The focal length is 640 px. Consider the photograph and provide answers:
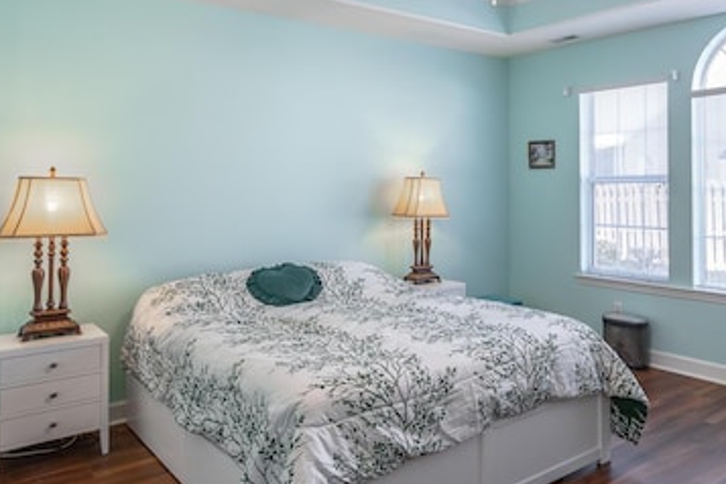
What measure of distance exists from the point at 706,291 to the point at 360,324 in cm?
251

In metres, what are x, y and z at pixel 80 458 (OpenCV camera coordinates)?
(-1.34, 1.03, 3.53)

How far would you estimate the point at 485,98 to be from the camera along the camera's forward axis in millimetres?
5335

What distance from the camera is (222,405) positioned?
2.63 meters

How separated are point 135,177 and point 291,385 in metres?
2.08

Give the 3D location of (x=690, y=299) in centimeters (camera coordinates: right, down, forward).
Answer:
(228, 41, 425)

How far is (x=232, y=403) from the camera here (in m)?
2.56

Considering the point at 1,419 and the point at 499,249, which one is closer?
the point at 1,419

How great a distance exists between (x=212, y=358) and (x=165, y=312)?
829 millimetres

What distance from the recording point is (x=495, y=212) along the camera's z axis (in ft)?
18.1

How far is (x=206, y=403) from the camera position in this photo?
2.76m

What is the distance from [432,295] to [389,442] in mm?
1721

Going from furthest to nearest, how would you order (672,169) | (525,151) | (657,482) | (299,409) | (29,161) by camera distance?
(525,151) → (672,169) → (29,161) → (657,482) → (299,409)

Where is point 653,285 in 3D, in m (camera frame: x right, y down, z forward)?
(2.12, 0.32, 4.47)

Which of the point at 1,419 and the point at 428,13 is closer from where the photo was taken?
the point at 1,419

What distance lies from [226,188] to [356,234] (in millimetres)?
1008

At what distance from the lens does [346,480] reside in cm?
220

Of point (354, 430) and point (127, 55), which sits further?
point (127, 55)

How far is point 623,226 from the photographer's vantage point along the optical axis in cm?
476

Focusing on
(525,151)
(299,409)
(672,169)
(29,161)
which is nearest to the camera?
(299,409)

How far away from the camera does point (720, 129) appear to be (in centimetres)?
401

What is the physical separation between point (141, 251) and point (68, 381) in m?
0.84

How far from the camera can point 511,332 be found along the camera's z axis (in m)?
2.88
